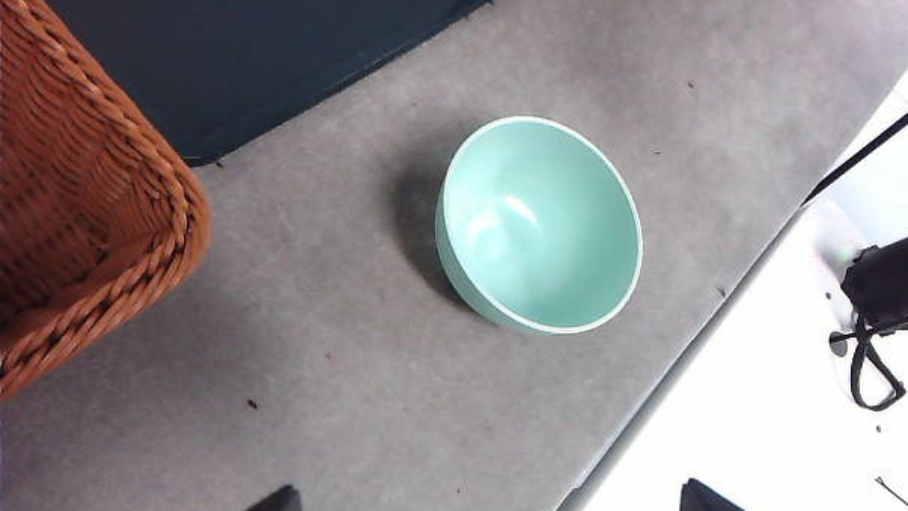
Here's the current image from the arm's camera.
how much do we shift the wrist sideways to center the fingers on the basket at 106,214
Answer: left 16.8 centimetres
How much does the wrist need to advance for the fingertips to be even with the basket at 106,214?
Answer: 19.1 centimetres
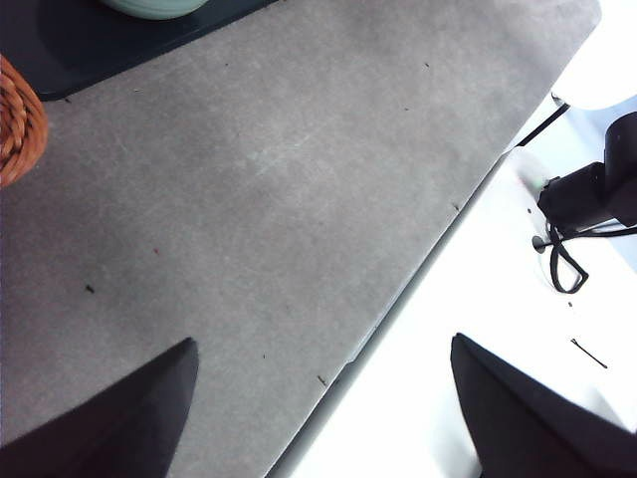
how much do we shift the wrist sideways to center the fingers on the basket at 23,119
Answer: left 14.3 centimetres
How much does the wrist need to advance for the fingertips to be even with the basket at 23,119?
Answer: 11.5 centimetres
